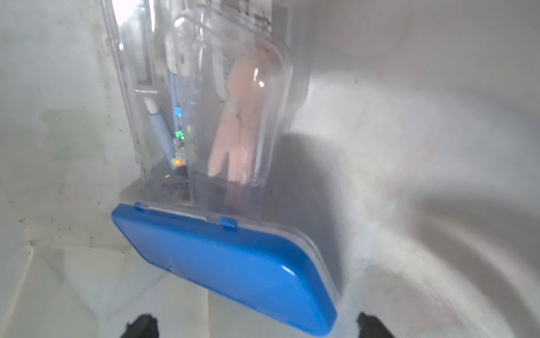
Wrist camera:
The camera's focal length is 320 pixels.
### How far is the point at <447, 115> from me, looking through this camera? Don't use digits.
Ten centimetres

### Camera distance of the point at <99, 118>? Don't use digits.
Eighteen centimetres

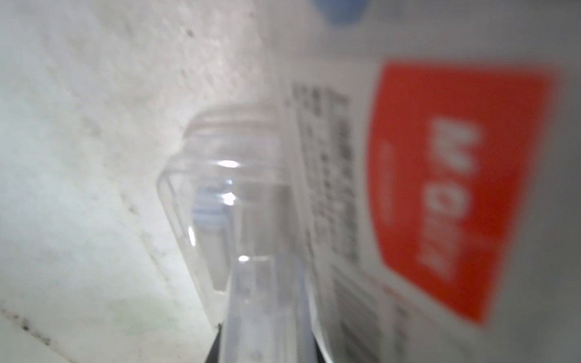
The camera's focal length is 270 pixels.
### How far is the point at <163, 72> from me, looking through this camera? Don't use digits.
Seven centimetres

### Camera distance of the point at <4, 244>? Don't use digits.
Ten centimetres

